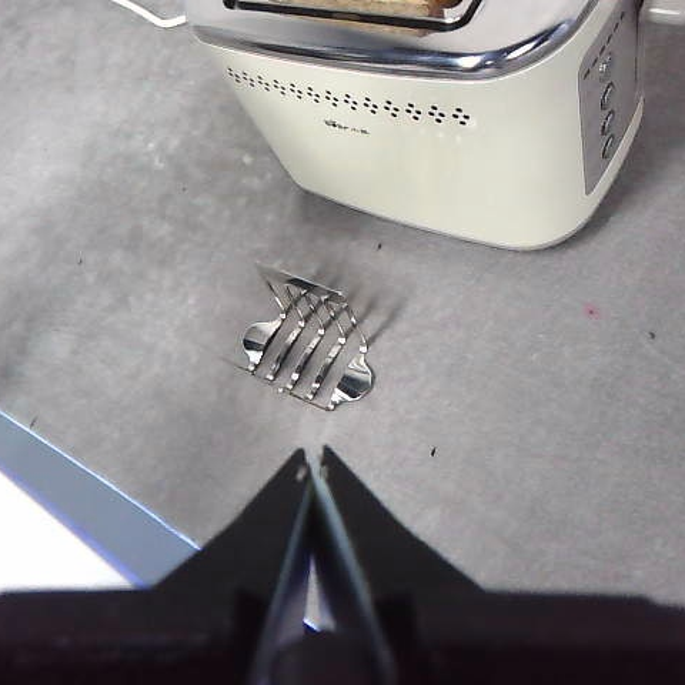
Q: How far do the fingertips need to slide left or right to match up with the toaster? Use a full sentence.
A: The left/right gap between the gripper fingers and the toaster measures 7.8 centimetres to the right.
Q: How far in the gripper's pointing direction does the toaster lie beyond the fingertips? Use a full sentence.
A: The forward offset of the toaster from the gripper's fingertips along the tool axis is 23.7 centimetres.
